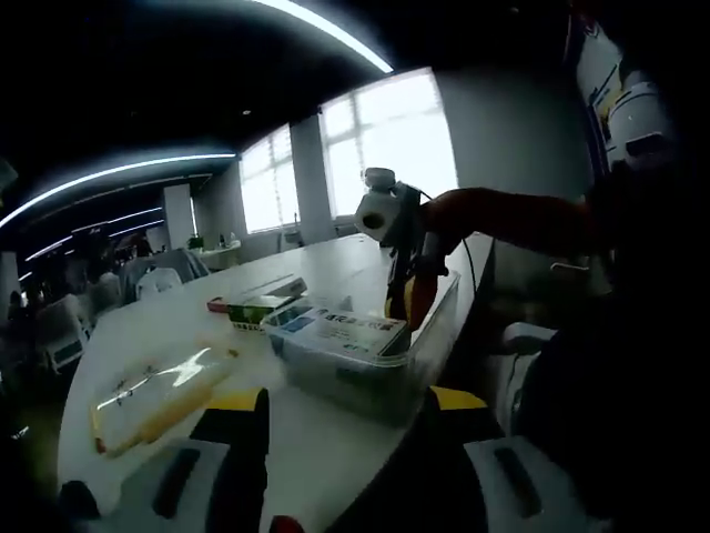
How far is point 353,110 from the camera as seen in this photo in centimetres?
243.2

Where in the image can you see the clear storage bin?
[371,373]

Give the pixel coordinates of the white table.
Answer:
(334, 268)

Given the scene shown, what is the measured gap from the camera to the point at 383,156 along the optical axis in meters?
2.469

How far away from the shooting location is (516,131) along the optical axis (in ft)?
4.937

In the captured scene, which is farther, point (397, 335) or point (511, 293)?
point (511, 293)

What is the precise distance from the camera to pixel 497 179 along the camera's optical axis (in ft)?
5.933

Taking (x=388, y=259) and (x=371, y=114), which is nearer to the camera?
(x=388, y=259)

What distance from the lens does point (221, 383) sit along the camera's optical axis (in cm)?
23.2

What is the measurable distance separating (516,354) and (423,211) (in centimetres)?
32.5

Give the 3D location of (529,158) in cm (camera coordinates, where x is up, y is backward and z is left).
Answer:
(116.8, -153.0, -167.9)

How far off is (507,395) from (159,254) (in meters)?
1.594

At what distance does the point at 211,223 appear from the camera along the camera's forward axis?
17.004 feet

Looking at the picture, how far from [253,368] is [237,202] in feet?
16.149

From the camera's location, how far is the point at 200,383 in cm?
21.2

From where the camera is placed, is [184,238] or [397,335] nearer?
[397,335]

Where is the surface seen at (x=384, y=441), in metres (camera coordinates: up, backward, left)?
(-0.124, -0.151, -0.024)

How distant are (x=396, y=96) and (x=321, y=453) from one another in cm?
303.2

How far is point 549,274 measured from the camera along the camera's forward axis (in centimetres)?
173.1
